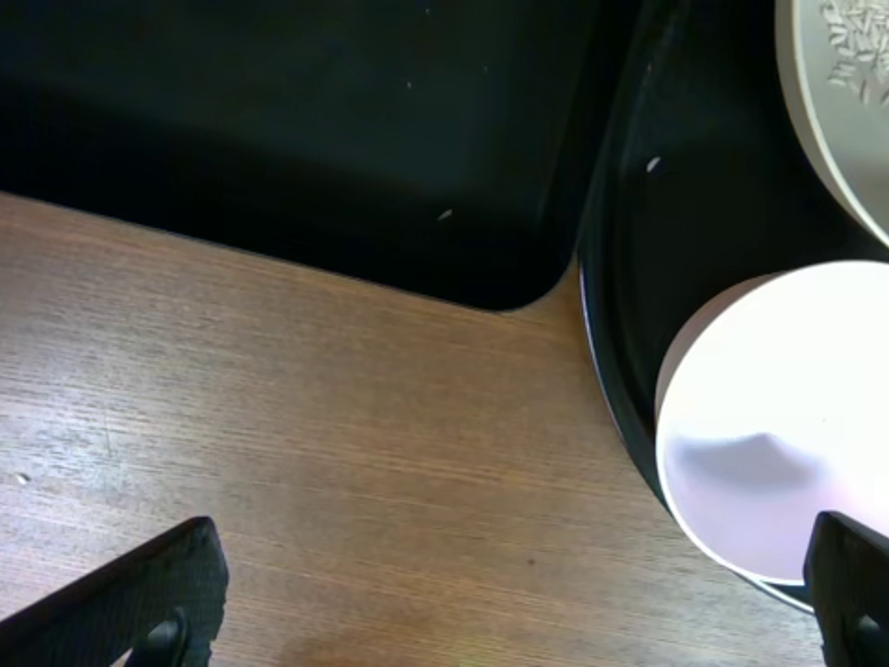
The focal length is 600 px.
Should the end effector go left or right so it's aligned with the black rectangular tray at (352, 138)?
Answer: left
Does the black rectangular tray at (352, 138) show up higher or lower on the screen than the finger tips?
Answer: higher
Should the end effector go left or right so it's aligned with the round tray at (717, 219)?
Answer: right
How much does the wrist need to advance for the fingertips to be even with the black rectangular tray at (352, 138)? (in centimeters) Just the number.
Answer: 16.1
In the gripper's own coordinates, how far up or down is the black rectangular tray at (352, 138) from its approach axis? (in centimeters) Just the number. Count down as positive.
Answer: -4.0
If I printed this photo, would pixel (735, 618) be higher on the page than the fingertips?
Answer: no
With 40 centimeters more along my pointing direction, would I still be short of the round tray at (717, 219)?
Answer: no
